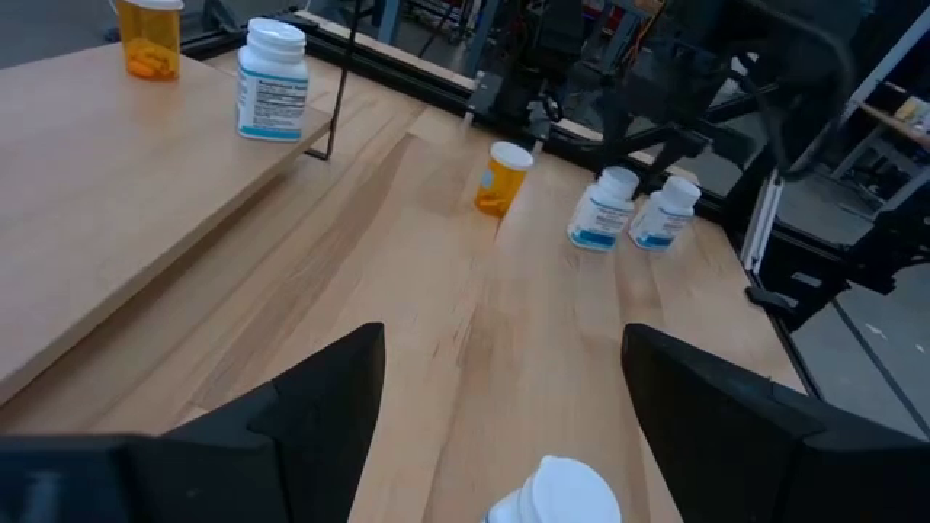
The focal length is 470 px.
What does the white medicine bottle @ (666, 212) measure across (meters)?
0.050 meters.
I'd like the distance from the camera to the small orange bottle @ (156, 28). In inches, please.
14.5 inches.
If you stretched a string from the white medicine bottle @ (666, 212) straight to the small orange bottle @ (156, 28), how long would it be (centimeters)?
51.6 centimeters.
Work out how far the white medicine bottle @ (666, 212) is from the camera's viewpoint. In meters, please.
0.535 meters.
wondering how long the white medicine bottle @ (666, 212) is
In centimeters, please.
8.9 centimeters.
